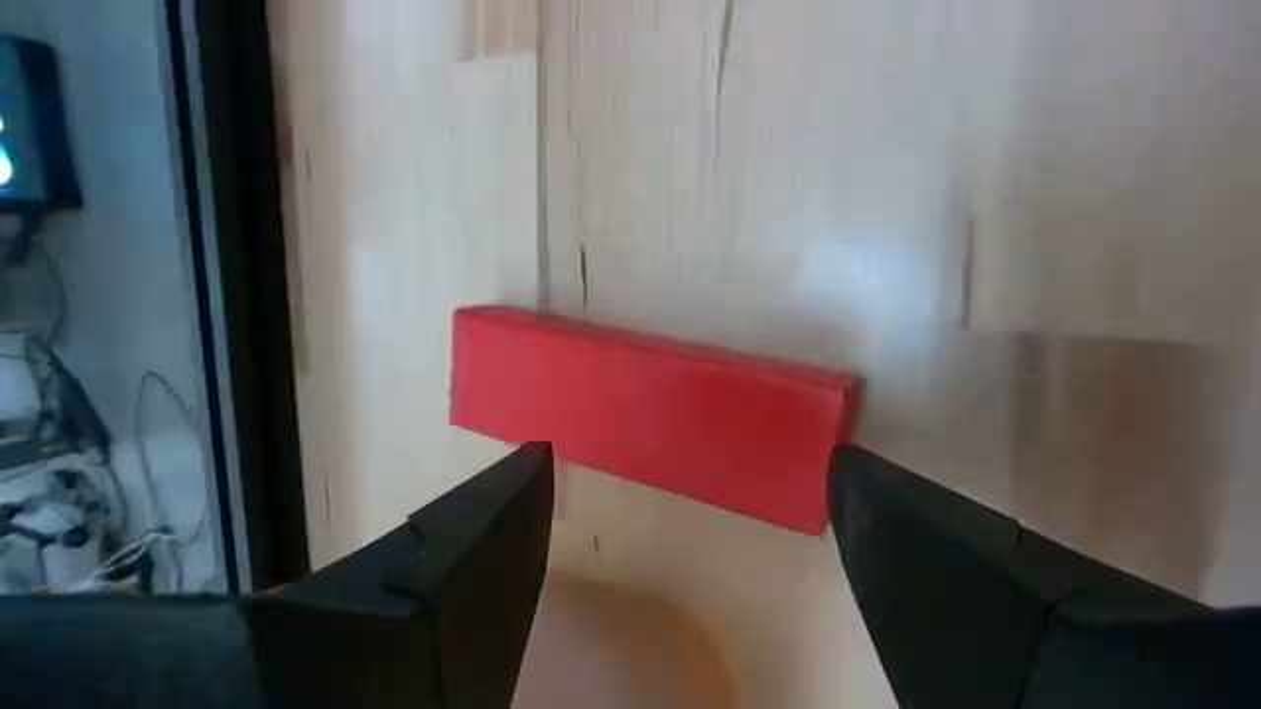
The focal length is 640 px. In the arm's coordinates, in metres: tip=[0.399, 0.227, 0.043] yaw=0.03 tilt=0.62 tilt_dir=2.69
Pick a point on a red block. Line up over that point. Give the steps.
Red block: pixel (651, 412)
Spot straight below the gripper: (730, 455)
Error right in the image ≈ -0.016 m
Error up in the image ≈ 0.007 m
Image right, in the arm's axes = (cos(yaw), sin(yaw)) = (cos(0.03), sin(0.03)) = (1.000, 0.030)
Image up, in the arm's axes = (-sin(yaw), cos(yaw)) = (-0.030, 1.000)
Move = error right × image right + error up × image up = -0.016 × (1.000, 0.030) + 0.007 × (-0.030, 1.000) = (-0.016, 0.007) m
Goal = tip + move = (0.399, 0.227) + (-0.016, 0.007) = (0.383, 0.234) m
Length of the move = √((-0.016)² + 0.007²) = 0.017 m
Lined up before moving (within 0.02 m)? 0.017 < 0.02, so yes
